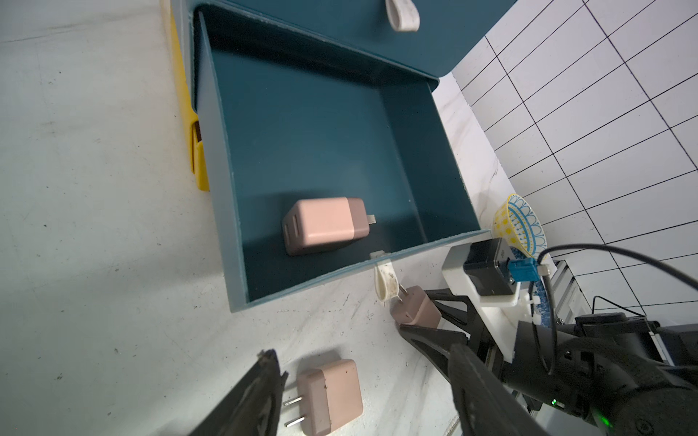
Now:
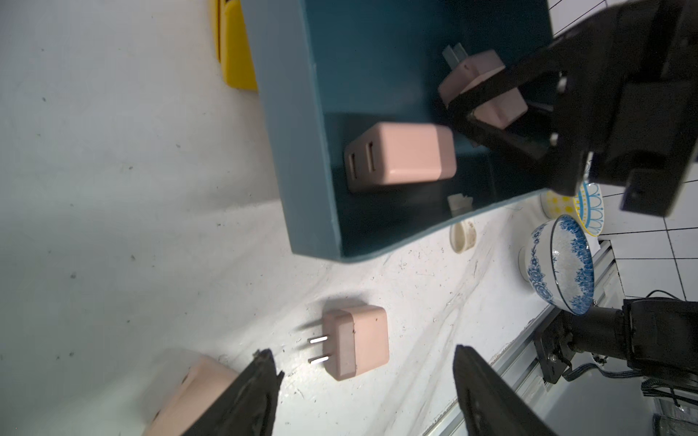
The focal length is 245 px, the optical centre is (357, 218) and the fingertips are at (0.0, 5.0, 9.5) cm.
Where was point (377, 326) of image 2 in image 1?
[348, 378]
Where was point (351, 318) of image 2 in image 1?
[322, 374]
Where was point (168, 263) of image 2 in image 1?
[150, 349]
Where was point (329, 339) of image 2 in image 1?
[304, 400]
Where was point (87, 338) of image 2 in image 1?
out of view
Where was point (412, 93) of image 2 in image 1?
[345, 171]
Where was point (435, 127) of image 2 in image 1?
[347, 198]
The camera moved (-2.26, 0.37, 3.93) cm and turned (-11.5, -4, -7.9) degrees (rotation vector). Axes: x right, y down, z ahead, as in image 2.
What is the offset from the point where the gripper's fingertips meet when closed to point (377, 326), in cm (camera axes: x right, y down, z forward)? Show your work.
Same point in image 1: (348, 378)
Lens distortion: small
With the camera's turn undone = (348, 378) rotated by (11.5, 4, 7.9) degrees = (349, 314)
Parallax in x = 349 - 377 = -28 px
Pixels from centre = 349 - 357 = -8 px
Depth = (focal length · move right - pixels from centre · move ahead) / parallax = (245 · (-2.26) - (-8) · 3.93) / (-28) = (-553.7 - (-31.44)) / (-28) = -522.26 / (-28) = 18.7 cm
Right of the camera ≈ 1.5 cm
Down from the camera ≈ 7.8 cm
From the fingertips = (right, down, depth) - fingertips = (1.5, 7.8, 18.7) - (0.0, 5.0, 9.5) = (1.5, 2.8, 9.2) cm
If I closed now, would that point be between the fingertips? no
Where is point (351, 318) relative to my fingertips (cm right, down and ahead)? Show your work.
Same point in image 1: (322, 374)
Lens distortion: small
With the camera's turn undone = (322, 374) rotated by (11.5, 4, 7.9) degrees = (326, 307)
Parallax in x = 326 - 351 = -25 px
Pixels from centre = 326 - 357 = -31 px
Depth = (focal length · move right - pixels from centre · move ahead) / parallax = (245 · (-2.26) - (-31) · 3.93) / (-25) = (-553.7 - (-121.83)) / (-25) = -431.87 / (-25) = 17.3 cm
Right of the camera ≈ -0.4 cm
Down from the camera ≈ 6.6 cm
From the fingertips = (right, down, depth) - fingertips = (-0.4, 6.6, 17.3) - (0.0, 5.0, 9.5) = (-0.4, 1.6, 7.8) cm
If I closed now, would that point be between the fingertips? no
